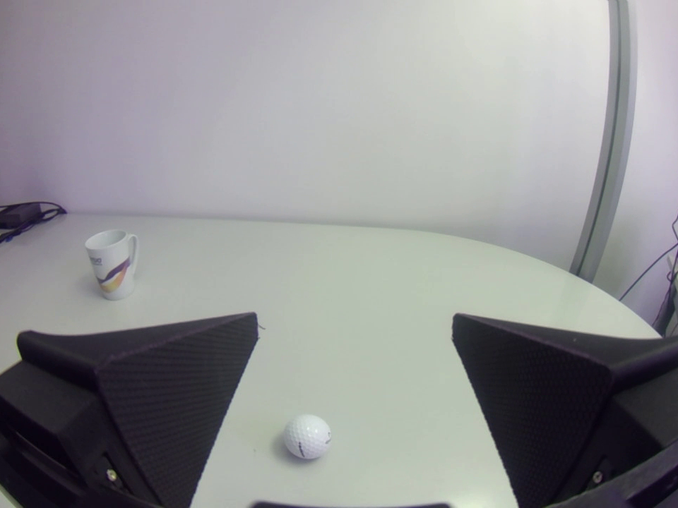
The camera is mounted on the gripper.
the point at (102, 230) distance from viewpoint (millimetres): 720
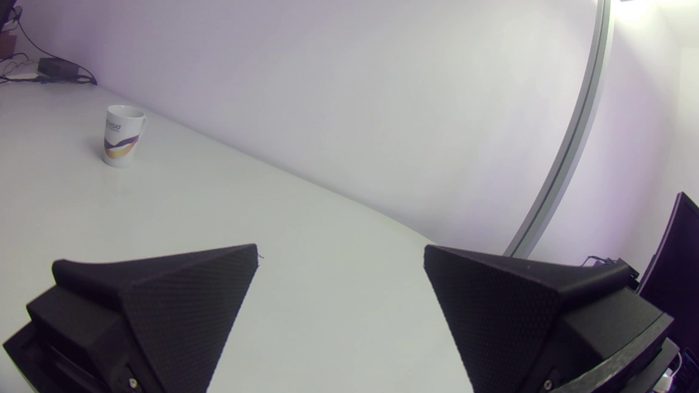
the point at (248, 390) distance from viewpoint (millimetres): 191
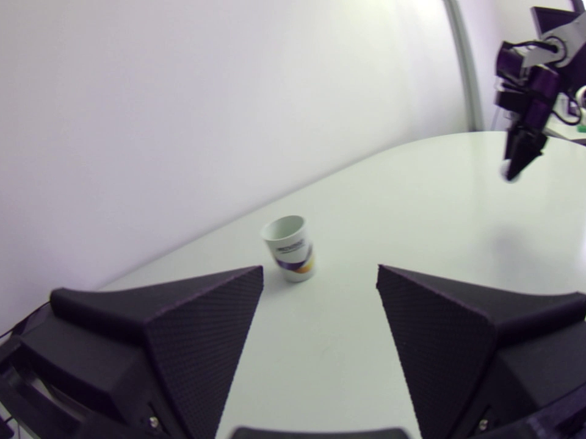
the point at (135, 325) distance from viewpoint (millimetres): 52
